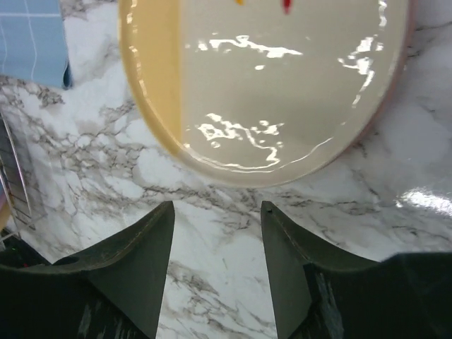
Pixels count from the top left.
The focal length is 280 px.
Do I correct left or right to get aligned with the pale plate located at [255, 93]? right
What's the camera depth reading for the pale plate located at [255, 93] in mm? 199 millimetres
